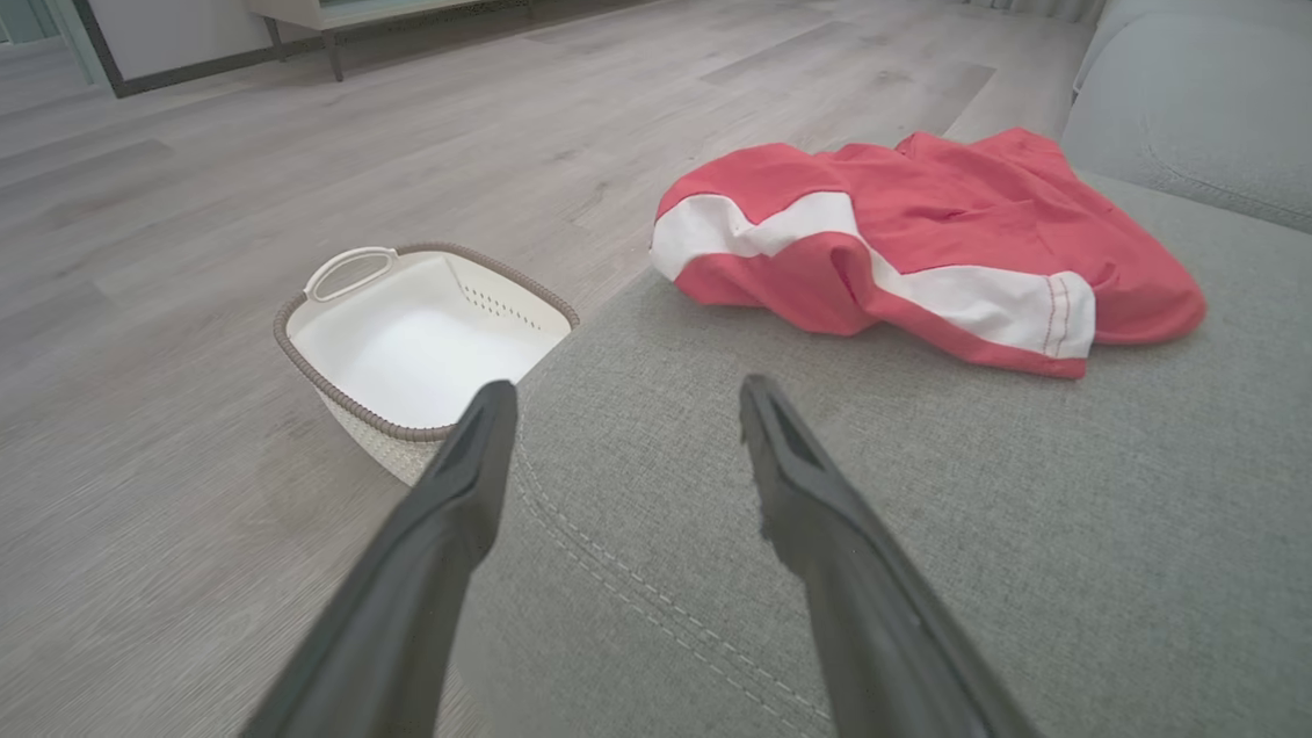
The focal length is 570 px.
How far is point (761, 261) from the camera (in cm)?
24.6
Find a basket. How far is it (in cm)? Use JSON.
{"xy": [417, 334], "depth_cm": 68.1}
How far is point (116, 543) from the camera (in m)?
0.558
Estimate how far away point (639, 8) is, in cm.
250.8
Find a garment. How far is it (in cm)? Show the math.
Position in the image: (927, 229)
Edge pixels: (675, 184), (1196, 284)
Apparent size = sqrt((1196 - 675)^2 + (284 - 184)^2) = 531 px
Real size ≈ 24.4 cm
Distance from the camera = focal length * real size / apparent size = 570 * 24.4 / 531 = 26.2 cm
